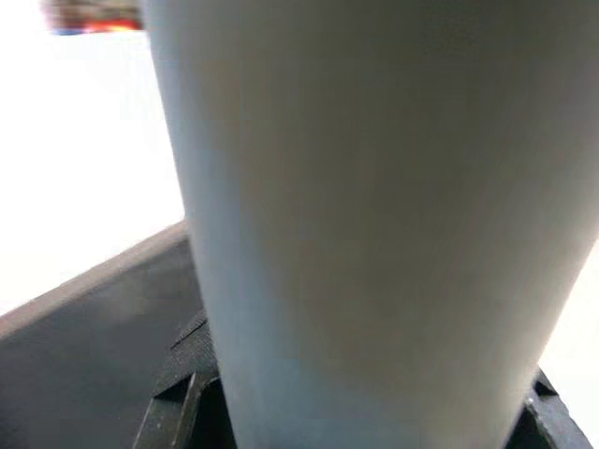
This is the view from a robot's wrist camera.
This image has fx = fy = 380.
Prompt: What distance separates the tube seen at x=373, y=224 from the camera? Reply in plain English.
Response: The range from the camera to the tube seen at x=373, y=224 is 0.044 metres.

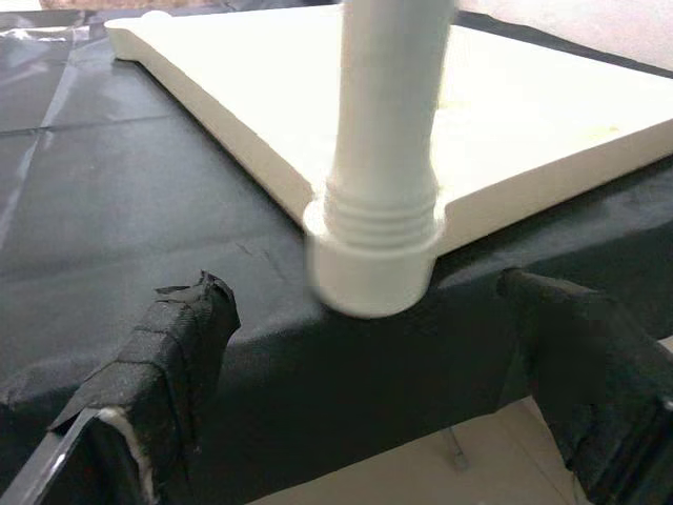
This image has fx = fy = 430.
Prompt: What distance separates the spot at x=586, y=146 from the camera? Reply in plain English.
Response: The range from the camera to the spot at x=586, y=146 is 0.209 metres.

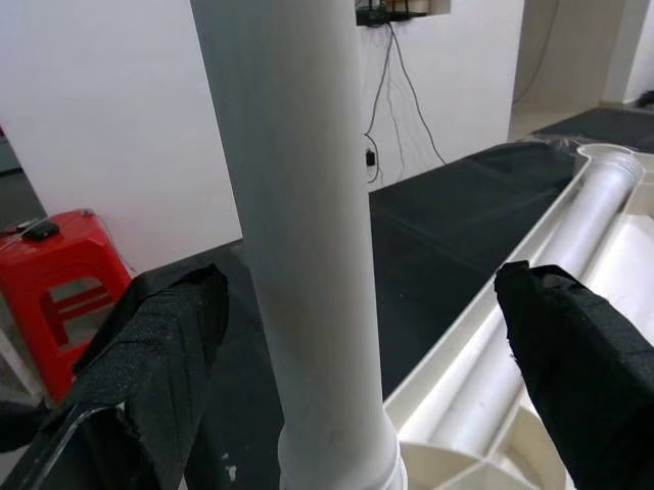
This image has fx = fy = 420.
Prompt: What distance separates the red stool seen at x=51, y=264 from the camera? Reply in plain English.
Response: The range from the camera to the red stool seen at x=51, y=264 is 0.954 metres.

